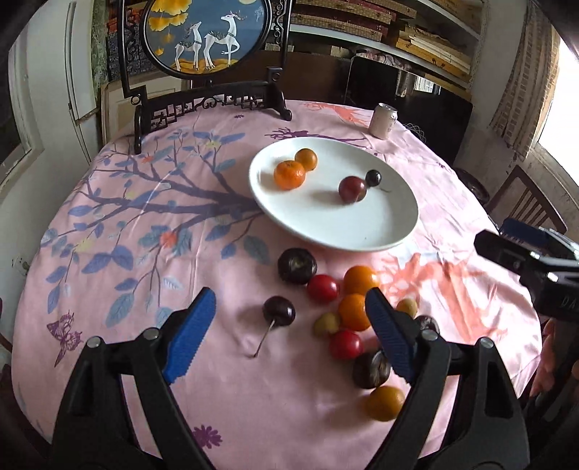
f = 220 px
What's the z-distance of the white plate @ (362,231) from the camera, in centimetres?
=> 28.1 cm
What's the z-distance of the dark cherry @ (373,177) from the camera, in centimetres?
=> 33.7 cm
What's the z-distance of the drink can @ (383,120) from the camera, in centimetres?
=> 48.6 cm
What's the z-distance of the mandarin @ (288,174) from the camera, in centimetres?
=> 29.6 cm
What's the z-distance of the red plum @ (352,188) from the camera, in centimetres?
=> 29.3 cm
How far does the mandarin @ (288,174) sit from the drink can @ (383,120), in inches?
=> 14.5 in
